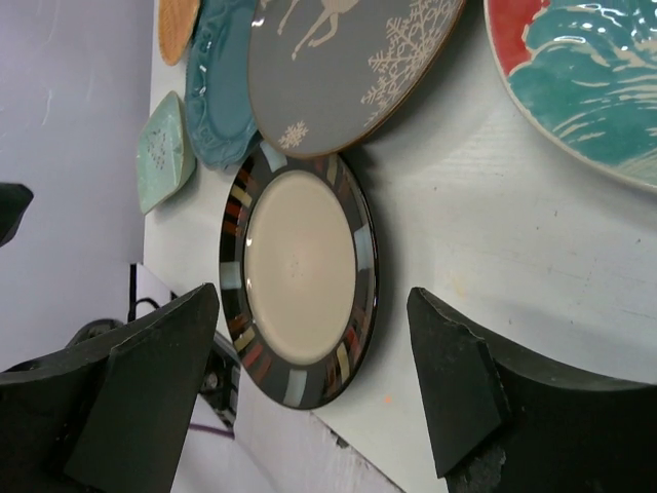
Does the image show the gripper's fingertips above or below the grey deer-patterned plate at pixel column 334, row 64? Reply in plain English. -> The gripper's fingertips appear below the grey deer-patterned plate at pixel column 334, row 64 in the image.
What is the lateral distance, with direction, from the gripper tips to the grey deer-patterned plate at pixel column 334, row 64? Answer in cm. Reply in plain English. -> The left/right displacement of the grey deer-patterned plate at pixel column 334, row 64 relative to the tool tip is 0.9cm to the right.
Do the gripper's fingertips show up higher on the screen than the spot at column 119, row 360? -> Yes.
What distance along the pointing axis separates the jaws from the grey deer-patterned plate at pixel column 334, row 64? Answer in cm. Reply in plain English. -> Moving straight along its axis, the tool tip reaches the level of the grey deer-patterned plate at pixel column 334, row 64 after 20.0cm.
